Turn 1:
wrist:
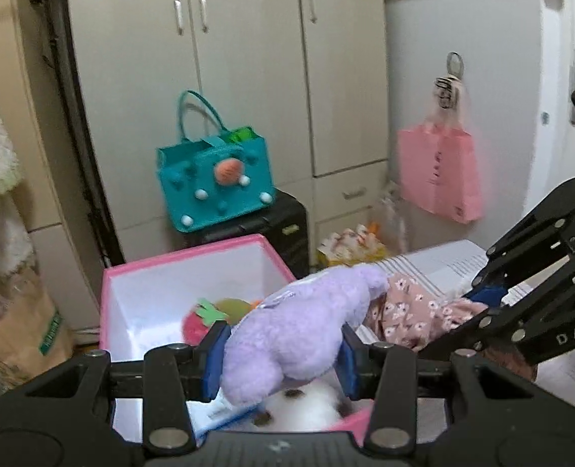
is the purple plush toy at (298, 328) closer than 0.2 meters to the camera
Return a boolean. true
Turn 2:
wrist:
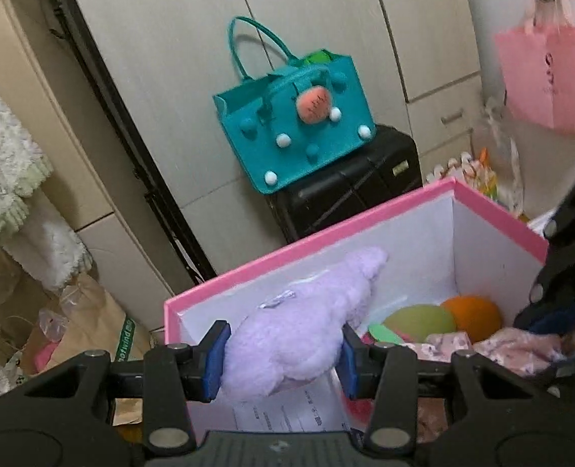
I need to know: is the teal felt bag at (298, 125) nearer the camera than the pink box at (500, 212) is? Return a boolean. false
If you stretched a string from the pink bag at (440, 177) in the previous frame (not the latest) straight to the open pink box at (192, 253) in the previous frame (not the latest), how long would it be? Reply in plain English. Just about 0.901 meters.
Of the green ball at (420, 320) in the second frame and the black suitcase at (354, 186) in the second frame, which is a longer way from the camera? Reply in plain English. Looks like the black suitcase.
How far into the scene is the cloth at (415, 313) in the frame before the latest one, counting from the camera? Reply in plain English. Approximately 0.188 meters.
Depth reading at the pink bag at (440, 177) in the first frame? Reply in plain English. 1.101 meters from the camera.
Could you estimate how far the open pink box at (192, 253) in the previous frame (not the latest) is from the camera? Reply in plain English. Roughly 0.450 meters from the viewpoint.
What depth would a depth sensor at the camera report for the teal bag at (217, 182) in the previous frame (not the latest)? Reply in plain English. Close to 0.947 meters.
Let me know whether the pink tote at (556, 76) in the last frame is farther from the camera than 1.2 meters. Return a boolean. false
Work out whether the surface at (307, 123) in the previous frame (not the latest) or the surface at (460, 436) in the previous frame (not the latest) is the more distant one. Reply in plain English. The surface at (307, 123) in the previous frame (not the latest) is further away.
